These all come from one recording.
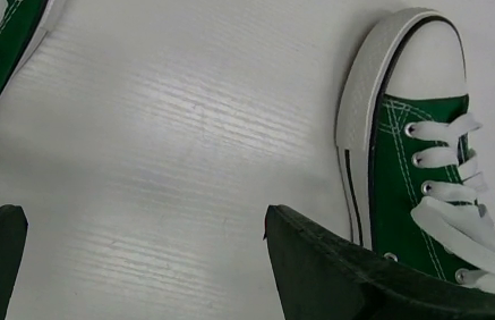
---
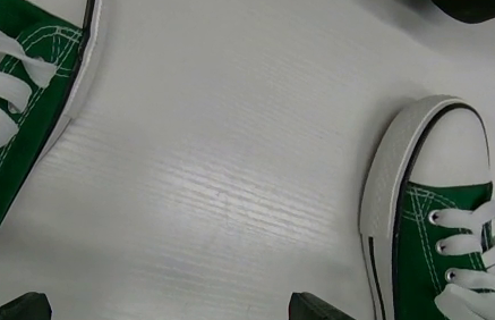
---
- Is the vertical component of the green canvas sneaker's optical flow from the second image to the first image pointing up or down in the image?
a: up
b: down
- a: up
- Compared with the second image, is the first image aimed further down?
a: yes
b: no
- a: yes
